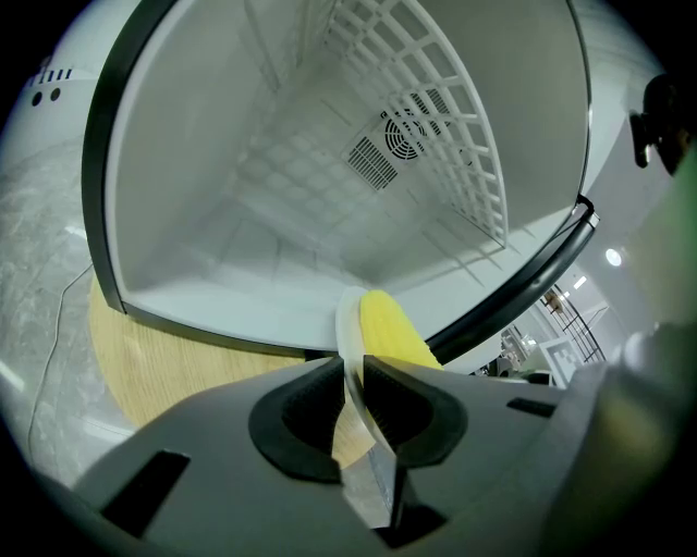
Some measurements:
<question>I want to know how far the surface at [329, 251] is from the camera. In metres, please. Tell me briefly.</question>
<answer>Maybe 0.325 meters.</answer>
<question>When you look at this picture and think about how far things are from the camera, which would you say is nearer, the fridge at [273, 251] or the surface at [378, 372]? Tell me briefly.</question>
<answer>Pretty sure it's the surface at [378, 372].</answer>
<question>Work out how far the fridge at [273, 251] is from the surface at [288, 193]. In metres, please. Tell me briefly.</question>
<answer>Somewhere around 0.102 meters.</answer>
